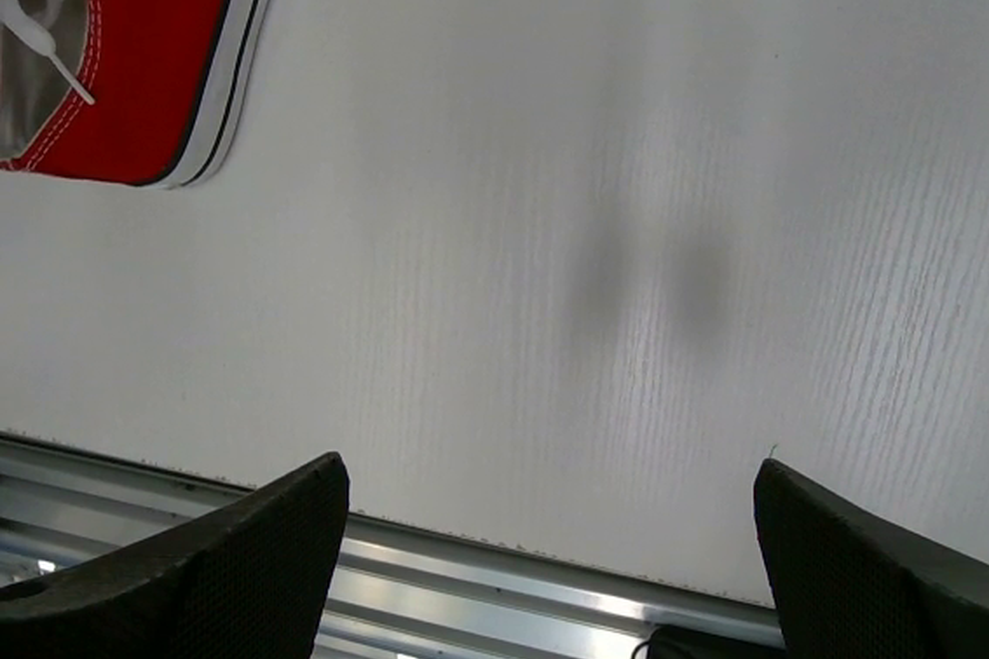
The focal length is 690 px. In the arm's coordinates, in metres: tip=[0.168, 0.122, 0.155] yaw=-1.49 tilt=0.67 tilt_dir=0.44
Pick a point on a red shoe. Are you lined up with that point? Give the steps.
Red shoe: at (152, 42)
Where the gripper would land if it went straight down: (646, 346)
Gap right in the picture ≈ -0.183 m
Gap up in the picture ≈ 0.116 m
Picture right, in the arm's axes = (cos(yaw), sin(yaw)) = (cos(-1.49), sin(-1.49)) = (0.081, -0.997)
Picture up, in the arm's axes = (-sin(yaw), cos(yaw)) = (0.997, 0.081)
Move = gap right × picture right + gap up × picture up = -0.183 × (0.081, -0.997) + 0.116 × (0.997, 0.081) = (0.101, 0.192) m
Goal = tip + move = (0.168, 0.122) + (0.101, 0.192) = (0.269, 0.314) m
Length of the move = √(0.101² + 0.192²) = 0.217 m
Lined up (within 0.02 m)? 0.217 ≥ 0.02, so no
